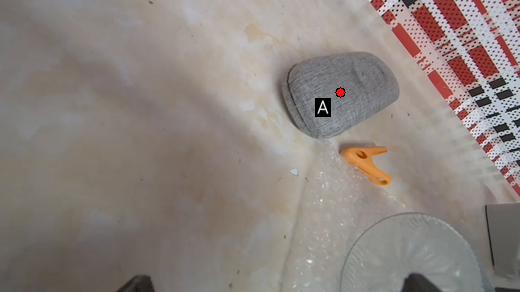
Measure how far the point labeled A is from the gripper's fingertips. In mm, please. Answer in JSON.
{"answer_mm": 144}
